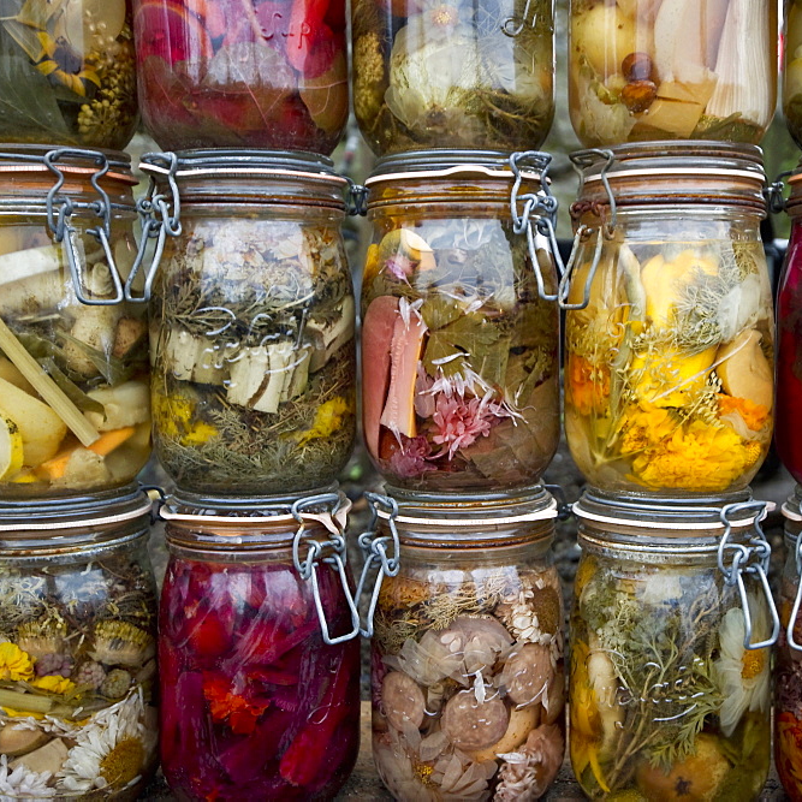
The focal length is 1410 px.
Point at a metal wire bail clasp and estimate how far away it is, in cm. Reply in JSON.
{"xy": [67, 230], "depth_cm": 70.3}
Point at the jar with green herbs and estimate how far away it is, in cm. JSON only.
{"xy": [35, 324], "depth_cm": 70.0}
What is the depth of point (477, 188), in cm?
70.7
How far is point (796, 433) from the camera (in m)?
0.71
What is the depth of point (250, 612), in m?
0.71
